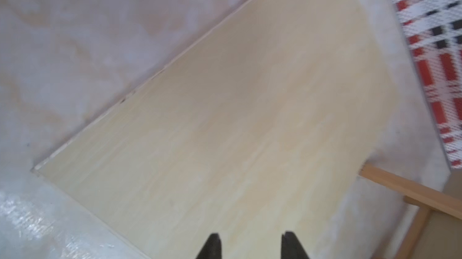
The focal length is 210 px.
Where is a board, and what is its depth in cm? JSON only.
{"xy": [233, 148], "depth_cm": 24.7}
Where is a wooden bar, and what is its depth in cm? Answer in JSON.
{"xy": [457, 209], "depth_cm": 26.7}
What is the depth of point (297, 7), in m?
0.296
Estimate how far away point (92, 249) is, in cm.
18.3
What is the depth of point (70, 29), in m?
0.178
